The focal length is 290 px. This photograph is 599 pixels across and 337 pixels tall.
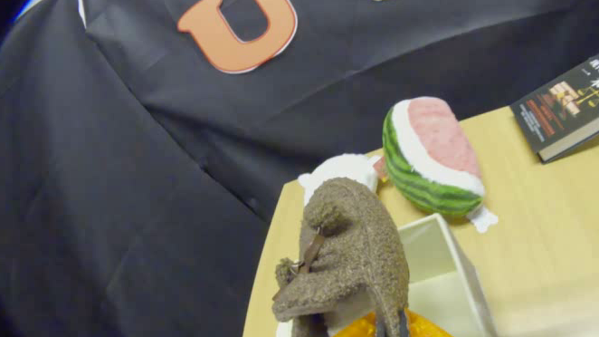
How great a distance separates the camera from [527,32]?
479mm

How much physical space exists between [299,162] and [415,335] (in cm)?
81.4

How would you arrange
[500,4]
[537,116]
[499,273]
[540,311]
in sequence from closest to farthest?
[540,311] < [499,273] < [537,116] < [500,4]

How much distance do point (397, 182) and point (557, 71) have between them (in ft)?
1.955

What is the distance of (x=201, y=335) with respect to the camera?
0.804m

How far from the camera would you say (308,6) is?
618 mm

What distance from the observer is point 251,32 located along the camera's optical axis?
2.264ft

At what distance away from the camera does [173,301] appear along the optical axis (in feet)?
2.603

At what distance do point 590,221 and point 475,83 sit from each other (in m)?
0.506

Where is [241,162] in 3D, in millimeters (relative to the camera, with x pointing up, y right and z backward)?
(23, -197, -955)

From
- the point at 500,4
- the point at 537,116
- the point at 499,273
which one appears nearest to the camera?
the point at 499,273

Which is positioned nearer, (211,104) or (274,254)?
(274,254)

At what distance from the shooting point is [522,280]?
271 mm

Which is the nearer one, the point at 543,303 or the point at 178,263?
the point at 543,303

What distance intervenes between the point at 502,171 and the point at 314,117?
1.697 feet

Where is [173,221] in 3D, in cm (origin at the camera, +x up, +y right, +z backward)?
(-17.8, -42.4, -86.4)

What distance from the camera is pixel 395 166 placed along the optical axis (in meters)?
0.456

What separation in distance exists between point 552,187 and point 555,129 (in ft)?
0.410

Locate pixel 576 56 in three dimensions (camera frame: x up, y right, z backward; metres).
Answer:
(0.379, 0.685, -0.452)

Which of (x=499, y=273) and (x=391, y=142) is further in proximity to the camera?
(x=391, y=142)

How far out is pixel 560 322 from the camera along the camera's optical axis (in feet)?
0.623

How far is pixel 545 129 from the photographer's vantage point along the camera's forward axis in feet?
1.217

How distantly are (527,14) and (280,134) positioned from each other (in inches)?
30.29
